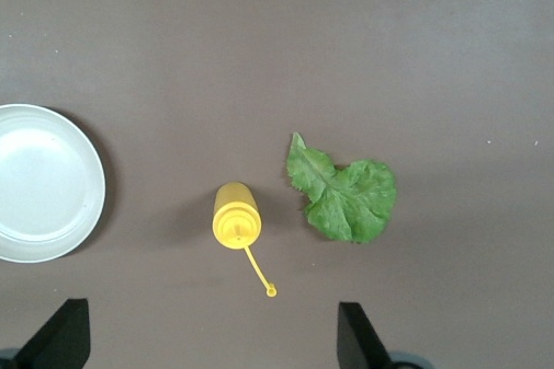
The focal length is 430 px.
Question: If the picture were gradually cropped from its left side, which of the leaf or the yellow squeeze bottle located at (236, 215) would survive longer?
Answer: the leaf

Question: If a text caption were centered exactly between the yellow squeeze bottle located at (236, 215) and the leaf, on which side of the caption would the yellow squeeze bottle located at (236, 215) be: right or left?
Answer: left

